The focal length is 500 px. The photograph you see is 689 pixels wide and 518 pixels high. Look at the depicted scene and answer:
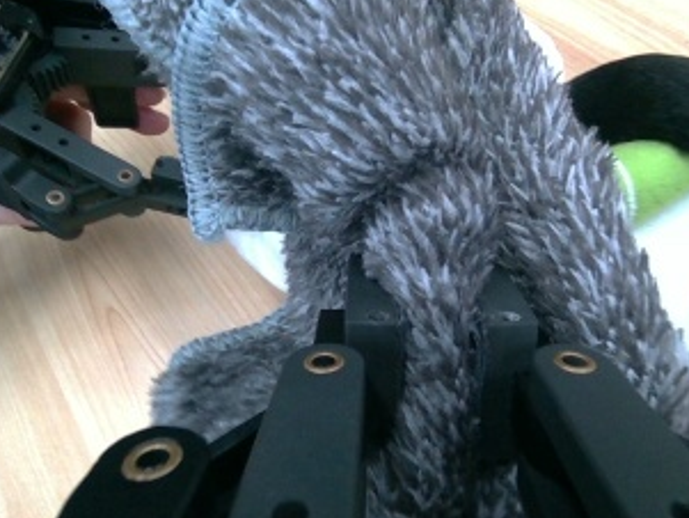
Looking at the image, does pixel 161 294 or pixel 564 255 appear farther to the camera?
pixel 161 294

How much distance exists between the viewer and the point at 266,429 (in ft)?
0.19

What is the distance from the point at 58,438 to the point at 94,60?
0.20 metres

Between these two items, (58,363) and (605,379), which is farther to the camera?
(58,363)

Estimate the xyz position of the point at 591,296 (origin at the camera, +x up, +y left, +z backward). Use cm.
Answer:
(-0.6, -4.2, -8.2)

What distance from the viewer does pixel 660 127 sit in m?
0.11

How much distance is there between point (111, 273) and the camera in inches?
11.67

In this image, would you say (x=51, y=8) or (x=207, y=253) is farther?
(x=207, y=253)

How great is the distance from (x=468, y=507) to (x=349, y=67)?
7.3 cm

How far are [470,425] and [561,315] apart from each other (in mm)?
25

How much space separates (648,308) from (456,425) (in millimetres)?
39

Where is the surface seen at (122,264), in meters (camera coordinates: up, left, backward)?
(-0.003, 0.127, -0.295)

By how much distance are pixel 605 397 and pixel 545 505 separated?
0.02 meters

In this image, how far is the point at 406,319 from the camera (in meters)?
0.08

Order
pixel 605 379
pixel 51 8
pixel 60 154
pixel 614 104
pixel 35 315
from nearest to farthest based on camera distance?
pixel 605 379, pixel 614 104, pixel 60 154, pixel 51 8, pixel 35 315

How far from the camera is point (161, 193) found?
0.592ft

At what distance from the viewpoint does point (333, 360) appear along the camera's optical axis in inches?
2.88

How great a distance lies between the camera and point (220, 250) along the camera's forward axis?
0.896 feet

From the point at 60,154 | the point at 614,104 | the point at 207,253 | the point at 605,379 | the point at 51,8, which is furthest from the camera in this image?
the point at 207,253

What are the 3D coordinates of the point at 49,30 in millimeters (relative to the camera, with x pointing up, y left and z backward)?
(89, 114, -199)

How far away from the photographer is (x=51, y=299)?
0.31 meters

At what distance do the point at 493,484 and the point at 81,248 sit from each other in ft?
0.98

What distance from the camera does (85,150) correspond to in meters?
0.17
